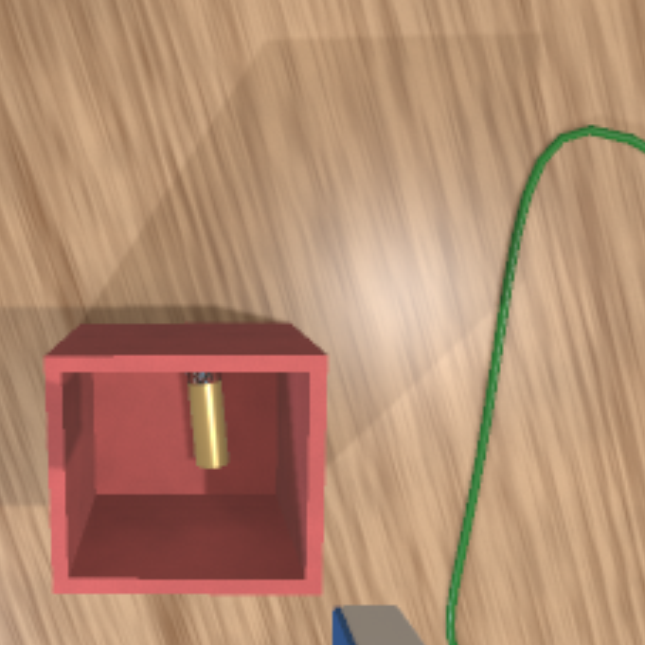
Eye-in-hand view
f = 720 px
i need the depth for the battery at <208, 419>
Answer in a sentence.
=> The battery at <208, 419> sits 11.7 inches from the camera.
What distance separates the bin at <157, 473> from the camera? Answer in a sentence.
=> The estimated depth of the bin at <157, 473> from the camera is 12.2 inches.
Am I right that the surface at <183, 578> is closer to the camera than the surface at <49, 100>, or not?
=> Yes
